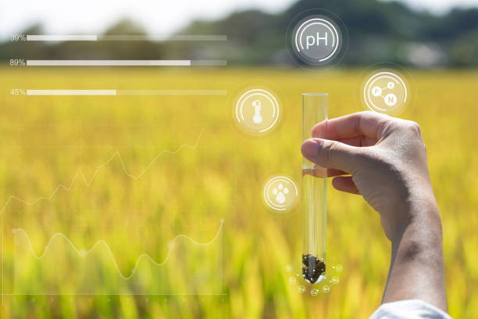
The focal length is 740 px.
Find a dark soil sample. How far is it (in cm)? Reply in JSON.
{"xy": [312, 268], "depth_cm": 60.5}
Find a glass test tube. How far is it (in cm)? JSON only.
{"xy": [313, 193], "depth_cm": 59.5}
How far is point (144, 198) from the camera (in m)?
0.864
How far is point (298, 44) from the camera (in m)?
0.659
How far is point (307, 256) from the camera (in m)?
0.604
